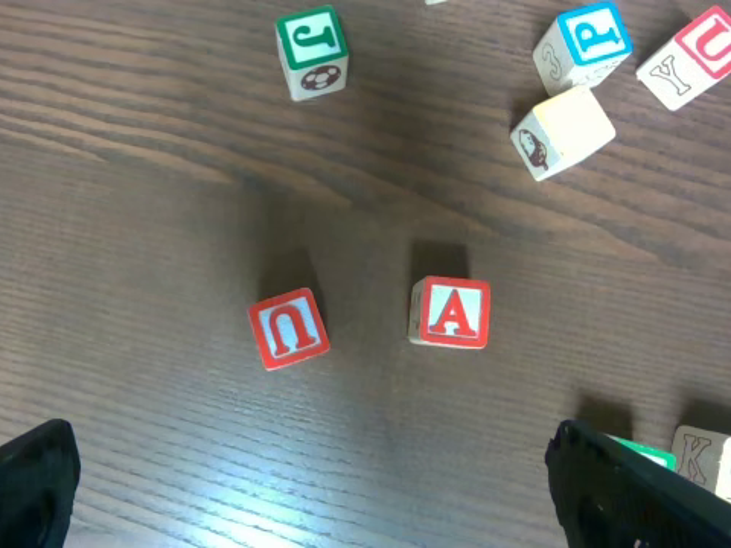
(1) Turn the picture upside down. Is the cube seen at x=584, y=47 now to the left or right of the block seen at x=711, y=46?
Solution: right
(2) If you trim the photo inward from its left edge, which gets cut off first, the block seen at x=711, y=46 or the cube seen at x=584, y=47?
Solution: the cube
